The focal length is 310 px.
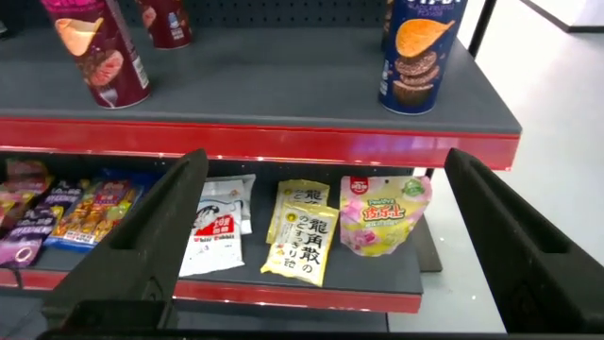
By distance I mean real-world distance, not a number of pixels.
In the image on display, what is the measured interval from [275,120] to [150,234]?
0.276 meters

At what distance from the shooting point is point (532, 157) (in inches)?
72.67

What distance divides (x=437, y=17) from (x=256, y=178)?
0.656 m

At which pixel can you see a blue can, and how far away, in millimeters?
(421,52), 304 millimeters

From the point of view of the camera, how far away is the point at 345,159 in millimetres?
351

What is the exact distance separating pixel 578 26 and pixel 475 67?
379.3 cm

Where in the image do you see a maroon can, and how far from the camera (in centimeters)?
(99, 47), 32.2 centimeters

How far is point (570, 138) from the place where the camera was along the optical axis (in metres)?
1.950

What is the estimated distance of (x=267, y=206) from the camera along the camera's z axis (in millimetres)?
805

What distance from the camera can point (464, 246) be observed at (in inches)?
53.66

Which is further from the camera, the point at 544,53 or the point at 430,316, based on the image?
the point at 544,53

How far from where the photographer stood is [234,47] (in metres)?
0.506

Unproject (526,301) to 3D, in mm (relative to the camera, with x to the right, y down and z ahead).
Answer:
(57, 33, 78)

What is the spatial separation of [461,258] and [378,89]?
1205 mm

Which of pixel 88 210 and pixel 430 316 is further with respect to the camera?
pixel 430 316

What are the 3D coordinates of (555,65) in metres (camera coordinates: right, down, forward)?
(2.041, -0.841, 2.493)

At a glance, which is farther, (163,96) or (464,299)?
(464,299)

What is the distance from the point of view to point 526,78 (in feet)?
7.816

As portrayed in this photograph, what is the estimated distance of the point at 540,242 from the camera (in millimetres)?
85
